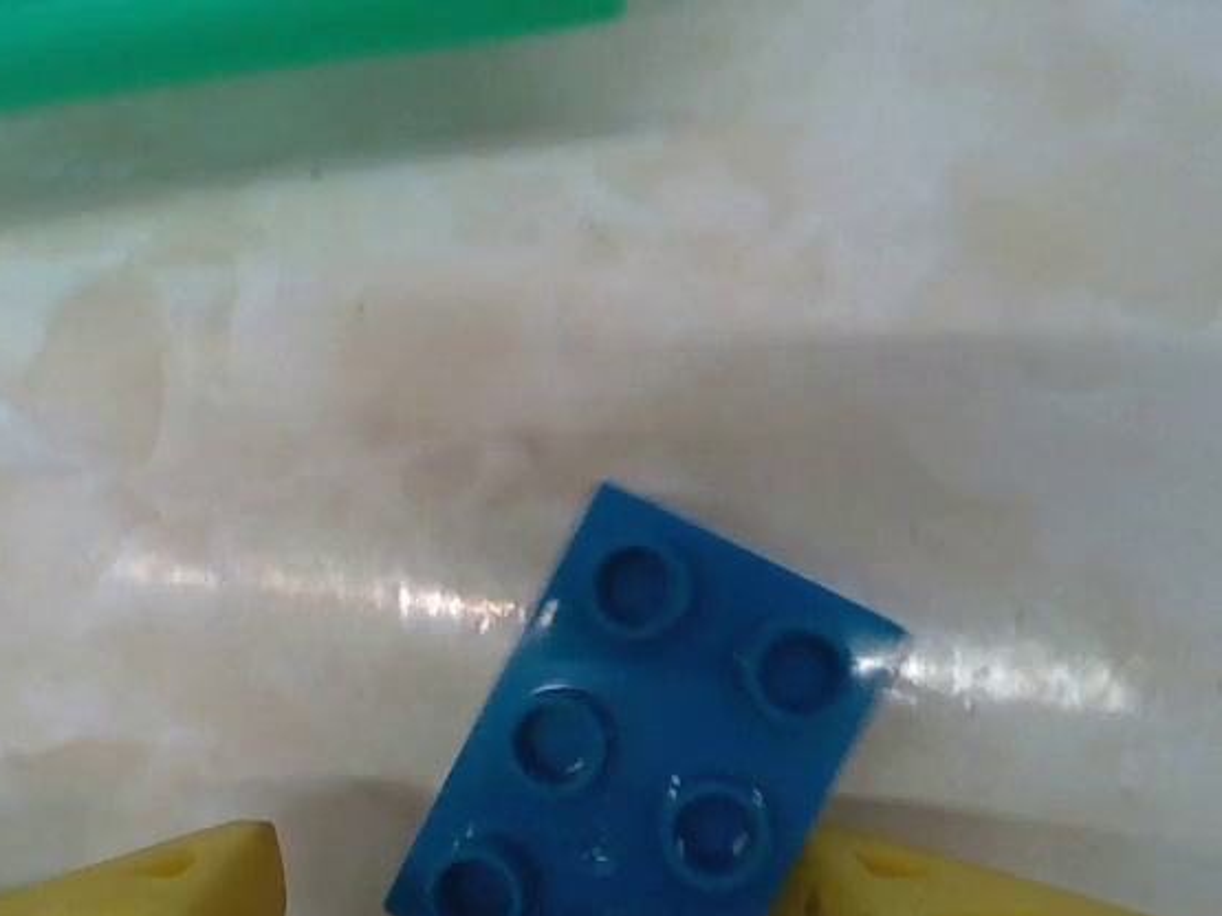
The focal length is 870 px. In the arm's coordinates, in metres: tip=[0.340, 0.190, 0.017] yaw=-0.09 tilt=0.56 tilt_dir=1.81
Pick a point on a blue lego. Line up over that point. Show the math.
Blue lego: pixel (666, 760)
Spot straight below the gripper: (528, 865)
Offset right in the picture ≈ 0.015 m
Offset up in the picture ≈ 0.012 m
Picture right, in the arm's axes = (cos(yaw), sin(yaw)) = (cos(-0.09), sin(-0.09)) = (0.996, -0.090)
Picture up, in the arm's axes = (-sin(yaw), cos(yaw)) = (0.090, 0.996)
Move = offset right × picture right + offset up × picture up = 0.015 × (0.996, -0.090) + 0.012 × (0.090, 0.996) = (0.016, 0.011) m
New position = tip + move = (0.340, 0.190) + (0.016, 0.011) = (0.356, 0.201) m
Length of the move = √(0.016² + 0.011²) = 0.019 m
Lined up to begin with (within 0.02 m)? 0.019 < 0.02, so yes
